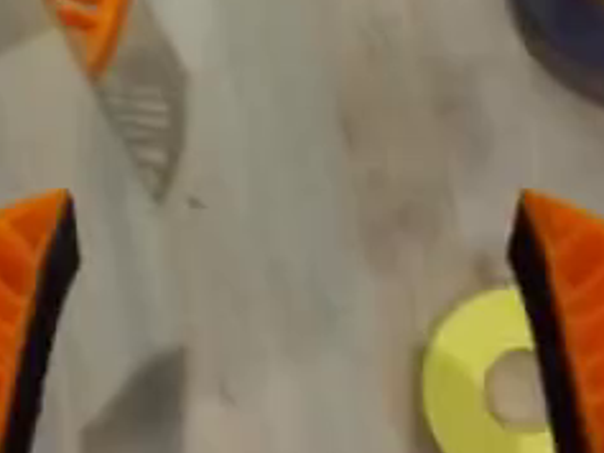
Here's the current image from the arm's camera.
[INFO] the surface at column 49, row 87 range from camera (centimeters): 43
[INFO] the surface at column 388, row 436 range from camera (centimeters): 42
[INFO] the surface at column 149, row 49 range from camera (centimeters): 44
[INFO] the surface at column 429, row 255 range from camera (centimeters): 43
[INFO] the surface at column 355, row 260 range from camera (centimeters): 43
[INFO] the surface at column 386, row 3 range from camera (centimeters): 45
